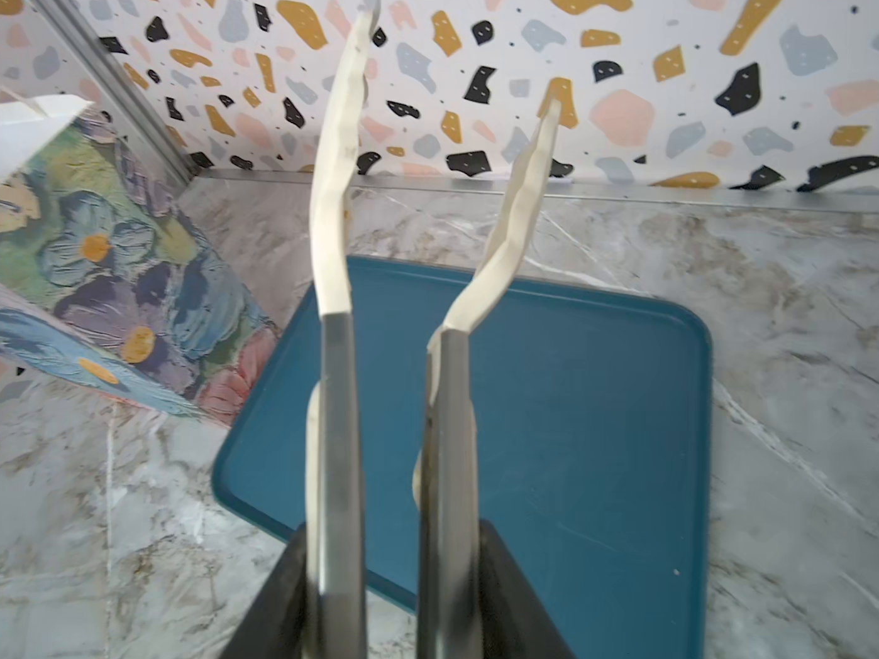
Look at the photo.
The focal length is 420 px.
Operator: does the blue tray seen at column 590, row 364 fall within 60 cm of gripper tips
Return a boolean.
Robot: true
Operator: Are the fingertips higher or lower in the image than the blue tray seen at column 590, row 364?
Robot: lower
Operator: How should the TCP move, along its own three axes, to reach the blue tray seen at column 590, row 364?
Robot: right: 16.5 cm, down: 11.3 cm, forward: 22.7 cm
